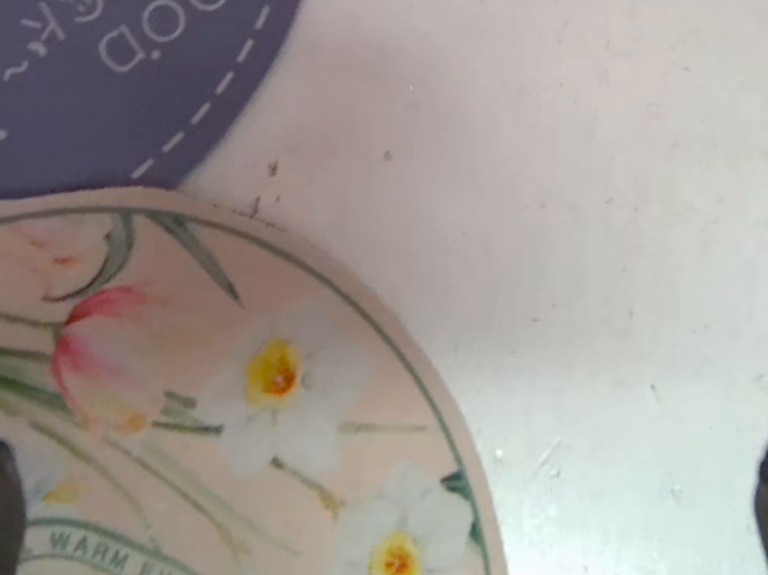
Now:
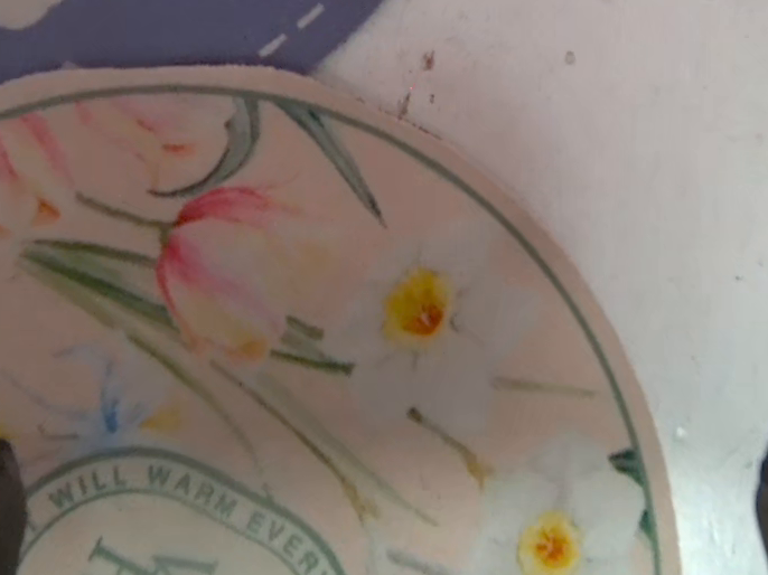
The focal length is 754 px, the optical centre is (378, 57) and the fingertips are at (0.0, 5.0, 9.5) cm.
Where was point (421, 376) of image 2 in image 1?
[280, 429]
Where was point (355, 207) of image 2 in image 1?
[217, 294]
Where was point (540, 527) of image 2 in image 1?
[387, 547]
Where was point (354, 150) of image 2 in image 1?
[214, 247]
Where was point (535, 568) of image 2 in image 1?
out of view
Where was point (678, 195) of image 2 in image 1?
[482, 257]
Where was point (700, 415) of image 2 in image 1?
[514, 437]
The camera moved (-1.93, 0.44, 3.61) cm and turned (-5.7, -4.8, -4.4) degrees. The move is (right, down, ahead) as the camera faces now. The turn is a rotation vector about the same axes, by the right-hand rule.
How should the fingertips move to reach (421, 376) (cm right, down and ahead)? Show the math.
Match in image 1: (280, 429)
Lens distortion: small
Corrected for the turn = (280, 429) rotated by (5.7, 4.8, 4.4) degrees = (322, 331)
Parallax in x = 322 - 421 = -99 px
Pixels from centre = 322 - 378 = -56 px
Depth = (focal length * move right - pixels from centre * move ahead) / parallax = (754 * (-1.93) - (-56) * 3.61) / (-99) = (-1455.22 - (-202.16)) / (-99) = -1253.06 / (-99) = 12.7 cm
Right of the camera ≈ 0.7 cm
Down from the camera ≈ 5.1 cm
Offset = (right, down, depth) - fingertips = (0.7, 5.1, 12.7) - (0.0, 5.0, 9.5) = (0.7, 0.1, 3.2) cm
Between the fingers? no
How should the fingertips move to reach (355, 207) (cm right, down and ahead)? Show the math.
Match in image 1: (217, 294)
Lens distortion: small
Corrected for the turn = (217, 294) rotated by (5.7, 4.8, 4.4) degrees = (271, 201)
Parallax in x = 271 - 355 = -84 px
Pixels from centre = 271 - 378 = -107 px
Depth = (focal length * move right - pixels from centre * move ahead) / parallax = (754 * (-1.93) - (-107) * 3.61) / (-84) = (-1455.22 - (-386.27)) / (-84) = -1068.95 / (-84) = 12.7 cm
Right of the camera = (x - centre x) * depth / focal length = (355 - 378) * 12.7 / 754 = -0.4 cm
Down from the camera = (y - centre y) * depth / focal length = (207 - 57) * 12.7 / 754 = 2.5 cm
Offset = (right, down, depth) - fingertips = (-0.4, 2.5, 12.7) - (0.0, 5.0, 9.5) = (-0.4, -2.5, 3.2) cm
Between the fingers? no
